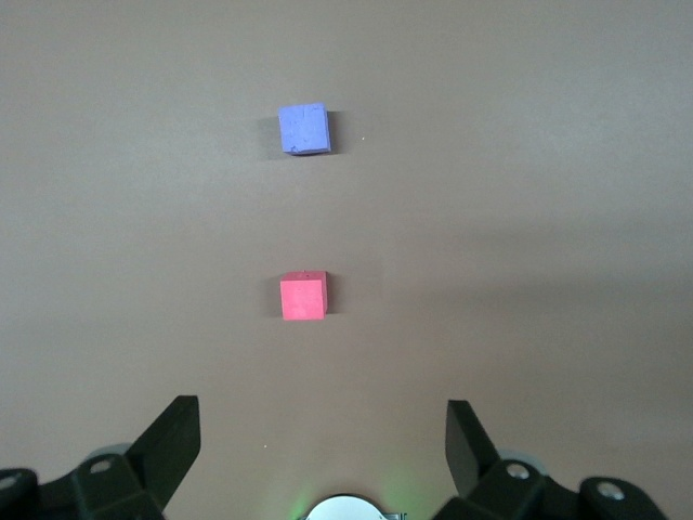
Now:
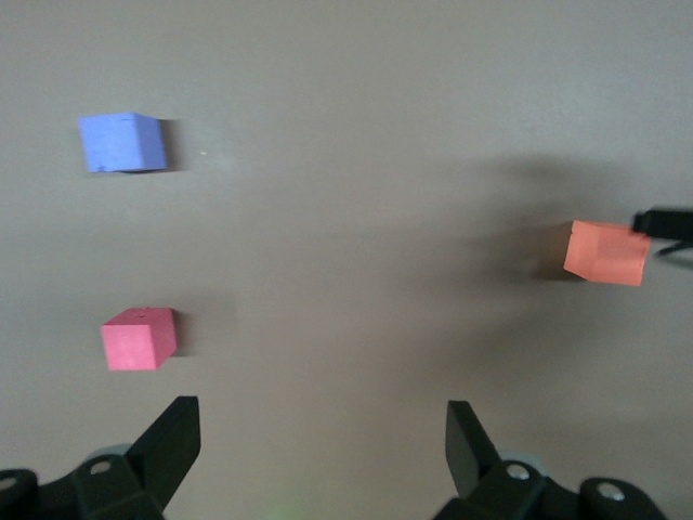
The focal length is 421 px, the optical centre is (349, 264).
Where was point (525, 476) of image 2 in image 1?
on the gripper
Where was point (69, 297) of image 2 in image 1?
[239, 262]
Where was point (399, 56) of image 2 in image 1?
[527, 59]
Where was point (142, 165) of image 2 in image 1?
[326, 146]
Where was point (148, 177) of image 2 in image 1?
[315, 159]
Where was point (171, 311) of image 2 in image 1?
[326, 274]
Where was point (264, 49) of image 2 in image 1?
[418, 54]
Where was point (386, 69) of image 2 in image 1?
[517, 70]
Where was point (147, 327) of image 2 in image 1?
[319, 282]
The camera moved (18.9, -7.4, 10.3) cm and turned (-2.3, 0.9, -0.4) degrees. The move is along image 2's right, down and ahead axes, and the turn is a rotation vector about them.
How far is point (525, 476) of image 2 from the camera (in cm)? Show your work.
Match in image 1: it moves with the camera, so can't triangulate
Depth by eye ≈ 10.1 cm
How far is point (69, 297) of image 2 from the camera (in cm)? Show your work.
Match in image 1: (239, 262)
Lens distortion: small
Without the rotation = (239, 262) rotated by (2.3, -0.9, 0.4) degrees = (232, 244)
Shift in x = 232 − 69 = 163 px
Pixels from centre = 232 − 349 = -117 px
Depth = (focal length × move right − pixels from centre × move ahead) ÷ shift = (421 × 18.9 − (-117) × 10.3) ÷ 163 = (7956.9 − (-1205.1)) ÷ 163 = 9162 ÷ 163 = 56.2 cm
